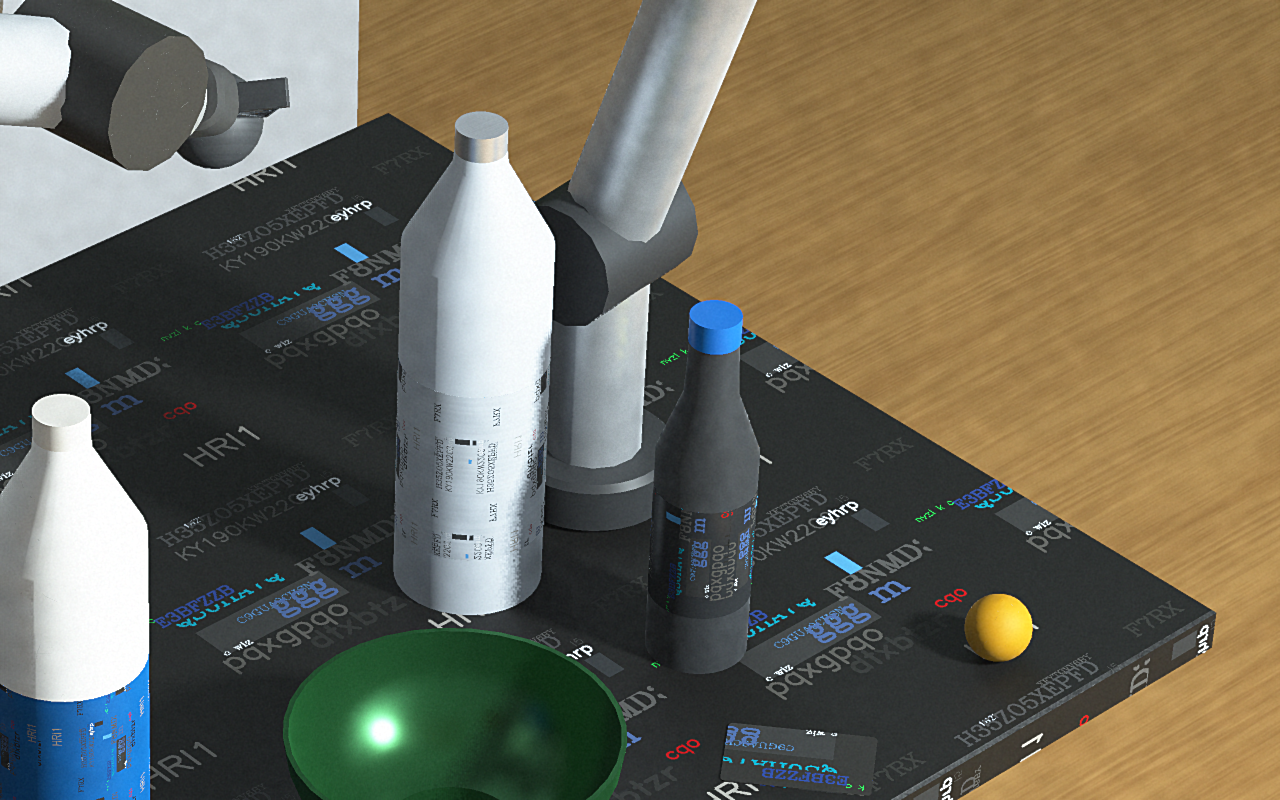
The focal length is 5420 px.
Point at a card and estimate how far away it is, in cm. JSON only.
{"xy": [799, 759], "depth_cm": 309.1}
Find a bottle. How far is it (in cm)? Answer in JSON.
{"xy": [473, 383], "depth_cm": 309.9}
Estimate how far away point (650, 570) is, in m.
3.141
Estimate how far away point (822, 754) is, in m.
3.096
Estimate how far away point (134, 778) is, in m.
2.911
